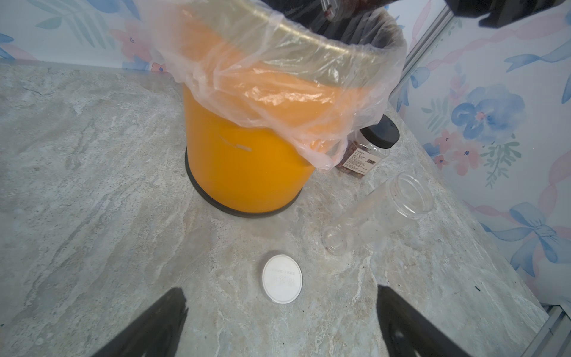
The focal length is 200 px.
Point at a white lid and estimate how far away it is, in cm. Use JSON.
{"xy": [282, 278], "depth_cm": 29.2}
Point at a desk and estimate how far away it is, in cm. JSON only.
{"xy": [92, 185], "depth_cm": 28.7}
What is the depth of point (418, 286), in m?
0.38
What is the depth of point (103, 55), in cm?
39.7
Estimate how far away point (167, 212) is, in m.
0.30
